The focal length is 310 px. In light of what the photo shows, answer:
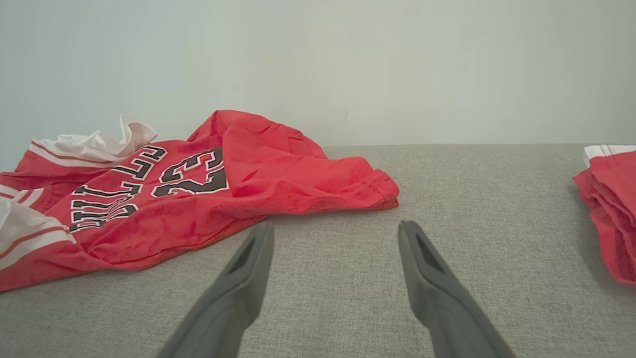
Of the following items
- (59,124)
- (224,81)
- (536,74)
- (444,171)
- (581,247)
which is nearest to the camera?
(581,247)

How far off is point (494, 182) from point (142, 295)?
0.306m

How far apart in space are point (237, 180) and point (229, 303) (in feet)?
0.751

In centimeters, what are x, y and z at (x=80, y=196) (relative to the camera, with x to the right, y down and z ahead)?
(-23.4, 1.8, 32.3)

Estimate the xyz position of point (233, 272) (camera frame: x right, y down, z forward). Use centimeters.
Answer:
(-2.4, 2.6, 8.7)

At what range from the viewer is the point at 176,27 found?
584 millimetres

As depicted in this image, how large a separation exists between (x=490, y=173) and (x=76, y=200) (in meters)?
0.410

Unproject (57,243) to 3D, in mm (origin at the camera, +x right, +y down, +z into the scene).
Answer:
(-191, 47, 235)

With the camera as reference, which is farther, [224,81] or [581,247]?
[224,81]

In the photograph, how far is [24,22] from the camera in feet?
2.129

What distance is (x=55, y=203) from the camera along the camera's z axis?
333mm

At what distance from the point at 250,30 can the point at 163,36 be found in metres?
0.162

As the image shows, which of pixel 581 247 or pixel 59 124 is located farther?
pixel 59 124

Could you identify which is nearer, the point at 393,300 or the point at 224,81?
the point at 393,300

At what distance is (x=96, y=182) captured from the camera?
342 mm

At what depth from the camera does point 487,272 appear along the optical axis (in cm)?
18.8

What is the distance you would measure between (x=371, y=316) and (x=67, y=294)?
220 mm

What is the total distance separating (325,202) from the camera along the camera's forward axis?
0.811ft

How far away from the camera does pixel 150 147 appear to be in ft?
1.318

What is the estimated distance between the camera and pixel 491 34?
0.470m

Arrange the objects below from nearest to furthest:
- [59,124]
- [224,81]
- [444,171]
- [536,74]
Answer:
[444,171] < [536,74] < [224,81] < [59,124]

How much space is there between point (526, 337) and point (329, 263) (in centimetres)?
12.7

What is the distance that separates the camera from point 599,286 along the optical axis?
0.165 meters
